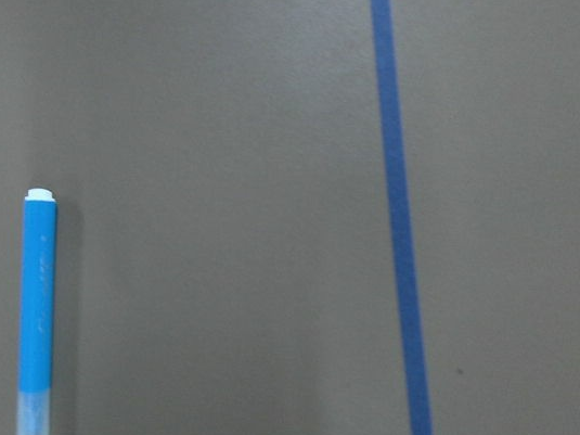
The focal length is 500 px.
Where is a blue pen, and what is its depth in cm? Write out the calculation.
Pixel: (39, 203)
Edges: (21, 322), (52, 323)
Apparent size = √((52 − 21)² + (323 − 322)²) = 31 px
Actual size ≈ 1.5 cm
Distance = focal length × actual size / apparent size = 500 × 1.5 / 31 = 24.2 cm
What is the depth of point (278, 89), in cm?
26.0
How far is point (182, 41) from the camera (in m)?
0.266
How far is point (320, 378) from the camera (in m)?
0.245
